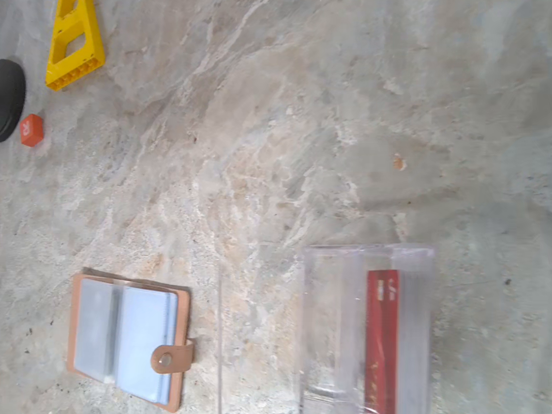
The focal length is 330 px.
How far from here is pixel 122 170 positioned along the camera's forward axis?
349mm

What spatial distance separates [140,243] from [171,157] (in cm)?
9.0

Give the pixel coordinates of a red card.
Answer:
[382,341]

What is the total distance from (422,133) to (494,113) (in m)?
0.04

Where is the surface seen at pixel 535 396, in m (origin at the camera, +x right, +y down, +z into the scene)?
(0.143, 0.100, 0.197)

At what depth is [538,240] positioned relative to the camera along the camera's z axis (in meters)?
0.21

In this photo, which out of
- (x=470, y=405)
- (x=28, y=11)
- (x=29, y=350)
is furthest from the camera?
(x=28, y=11)

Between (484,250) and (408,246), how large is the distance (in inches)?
1.59

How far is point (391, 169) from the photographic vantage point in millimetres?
248

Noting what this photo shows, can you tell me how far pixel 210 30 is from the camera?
33.3 cm

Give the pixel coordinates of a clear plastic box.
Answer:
[331, 322]

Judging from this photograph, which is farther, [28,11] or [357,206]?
[28,11]

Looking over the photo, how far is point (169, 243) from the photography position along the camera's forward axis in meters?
0.31

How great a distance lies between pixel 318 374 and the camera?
0.24m

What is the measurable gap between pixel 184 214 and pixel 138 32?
0.21 m

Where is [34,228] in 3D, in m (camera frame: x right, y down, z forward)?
(-0.330, 0.026, 0.397)

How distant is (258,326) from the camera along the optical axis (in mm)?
261

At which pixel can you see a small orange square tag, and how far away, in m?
(33, 129), 0.407 m

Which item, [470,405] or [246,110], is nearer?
[470,405]

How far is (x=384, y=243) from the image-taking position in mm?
239
